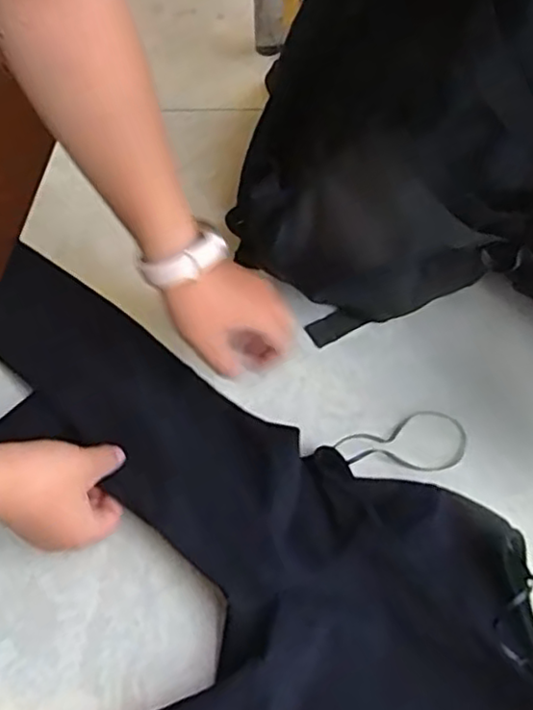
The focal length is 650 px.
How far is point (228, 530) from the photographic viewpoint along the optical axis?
44.7cm

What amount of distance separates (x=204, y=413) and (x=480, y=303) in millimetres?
274

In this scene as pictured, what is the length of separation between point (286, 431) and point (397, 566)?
118 millimetres

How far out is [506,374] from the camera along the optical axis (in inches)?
22.34

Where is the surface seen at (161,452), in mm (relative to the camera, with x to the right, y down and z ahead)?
(-77, 67, 483)

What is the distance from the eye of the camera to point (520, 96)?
0.37 metres

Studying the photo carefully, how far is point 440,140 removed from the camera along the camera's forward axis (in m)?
0.41

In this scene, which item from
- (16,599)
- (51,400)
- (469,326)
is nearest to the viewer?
(16,599)

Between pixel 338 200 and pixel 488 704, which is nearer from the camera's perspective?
pixel 488 704

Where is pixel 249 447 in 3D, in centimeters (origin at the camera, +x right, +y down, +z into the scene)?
(-1.4, 6.4, 49.5)

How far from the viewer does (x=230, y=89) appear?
85.8 centimetres

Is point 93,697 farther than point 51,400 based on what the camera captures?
No

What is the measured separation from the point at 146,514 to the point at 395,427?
198 millimetres

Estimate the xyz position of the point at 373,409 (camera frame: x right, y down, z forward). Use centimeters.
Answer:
(8.2, 3.9, 53.4)

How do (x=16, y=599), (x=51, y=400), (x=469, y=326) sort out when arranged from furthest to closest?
(x=469, y=326) → (x=51, y=400) → (x=16, y=599)

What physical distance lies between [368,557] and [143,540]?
157 mm

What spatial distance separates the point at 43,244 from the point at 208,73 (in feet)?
1.29

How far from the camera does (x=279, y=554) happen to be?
0.45 metres

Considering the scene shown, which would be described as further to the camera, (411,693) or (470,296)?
(470,296)

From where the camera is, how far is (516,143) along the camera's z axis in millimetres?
410

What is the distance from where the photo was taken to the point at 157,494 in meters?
0.46

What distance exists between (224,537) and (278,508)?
4.1 centimetres

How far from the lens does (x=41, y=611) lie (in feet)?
1.53
